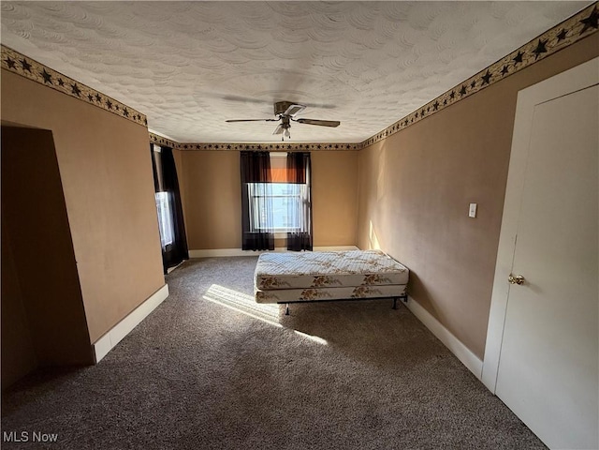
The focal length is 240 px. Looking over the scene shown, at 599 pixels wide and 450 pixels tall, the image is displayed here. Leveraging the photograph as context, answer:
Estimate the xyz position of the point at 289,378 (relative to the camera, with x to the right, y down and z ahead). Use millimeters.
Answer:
(-76, 1181, 1852)

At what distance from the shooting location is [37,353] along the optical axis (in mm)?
1957

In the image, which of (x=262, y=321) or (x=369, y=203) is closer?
(x=262, y=321)

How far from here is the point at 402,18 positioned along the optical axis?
1.17 meters

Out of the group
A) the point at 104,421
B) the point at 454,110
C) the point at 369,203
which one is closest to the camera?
the point at 104,421

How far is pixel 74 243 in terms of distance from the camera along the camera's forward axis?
184 cm

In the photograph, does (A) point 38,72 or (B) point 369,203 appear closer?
(A) point 38,72

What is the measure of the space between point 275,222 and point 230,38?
12.3 ft

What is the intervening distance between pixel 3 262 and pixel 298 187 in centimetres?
387

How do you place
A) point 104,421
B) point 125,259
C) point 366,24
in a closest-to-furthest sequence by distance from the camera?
point 366,24
point 104,421
point 125,259

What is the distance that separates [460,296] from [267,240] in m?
3.56

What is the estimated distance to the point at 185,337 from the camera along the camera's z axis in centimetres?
235

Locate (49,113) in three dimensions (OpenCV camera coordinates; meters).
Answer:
(-1.75, -0.78, 1.68)

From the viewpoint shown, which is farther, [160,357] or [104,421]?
[160,357]

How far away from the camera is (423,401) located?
164cm

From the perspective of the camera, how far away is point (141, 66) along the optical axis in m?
1.61

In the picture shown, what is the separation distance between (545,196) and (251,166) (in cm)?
414

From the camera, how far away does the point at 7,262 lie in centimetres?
179

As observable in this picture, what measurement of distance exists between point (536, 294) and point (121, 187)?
337cm

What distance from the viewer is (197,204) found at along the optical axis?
4.78 m

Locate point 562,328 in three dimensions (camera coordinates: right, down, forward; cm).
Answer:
(139, 55, 126)

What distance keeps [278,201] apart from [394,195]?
2341 mm

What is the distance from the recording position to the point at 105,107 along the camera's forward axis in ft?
7.08
